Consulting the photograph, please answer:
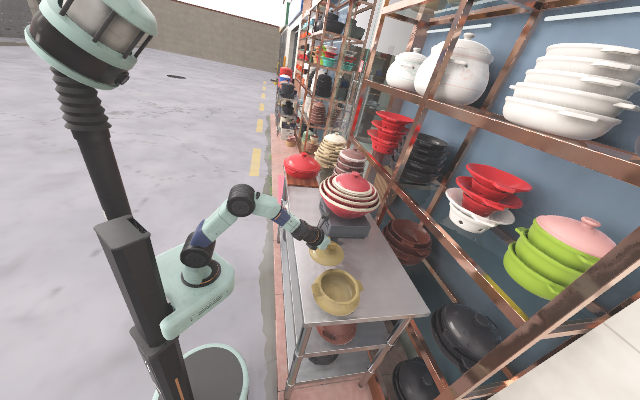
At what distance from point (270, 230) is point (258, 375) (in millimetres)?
1320

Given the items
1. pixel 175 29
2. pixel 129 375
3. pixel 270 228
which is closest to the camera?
pixel 129 375

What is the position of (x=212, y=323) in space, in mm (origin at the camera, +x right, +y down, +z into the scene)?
(-733, 842, 1537)

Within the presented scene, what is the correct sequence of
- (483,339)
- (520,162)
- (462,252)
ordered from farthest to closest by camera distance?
(520,162), (483,339), (462,252)

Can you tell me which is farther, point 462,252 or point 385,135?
point 385,135

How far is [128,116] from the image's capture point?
4.46m

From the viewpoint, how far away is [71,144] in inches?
124.12

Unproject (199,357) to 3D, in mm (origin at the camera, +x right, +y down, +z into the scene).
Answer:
(-638, 834, 1195)

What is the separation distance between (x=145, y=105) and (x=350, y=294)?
21.533 ft

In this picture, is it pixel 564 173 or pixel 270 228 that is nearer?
pixel 564 173

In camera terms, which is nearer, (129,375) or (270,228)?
(129,375)

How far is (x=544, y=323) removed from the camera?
551 millimetres

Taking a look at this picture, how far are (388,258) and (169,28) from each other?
23267mm

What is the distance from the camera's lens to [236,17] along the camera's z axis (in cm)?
1702.4

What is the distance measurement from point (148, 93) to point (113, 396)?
733.3cm

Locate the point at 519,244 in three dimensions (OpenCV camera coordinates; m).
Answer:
(0.626, 0.140, 0.708)

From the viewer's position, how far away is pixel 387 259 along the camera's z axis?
43.17 inches

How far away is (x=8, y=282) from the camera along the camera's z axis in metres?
1.51

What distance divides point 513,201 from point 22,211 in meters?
3.61

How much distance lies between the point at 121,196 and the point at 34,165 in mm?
3502

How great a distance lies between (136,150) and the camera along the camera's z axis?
3.36 meters

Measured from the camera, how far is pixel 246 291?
178.4 cm

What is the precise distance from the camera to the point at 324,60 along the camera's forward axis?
328.7 cm
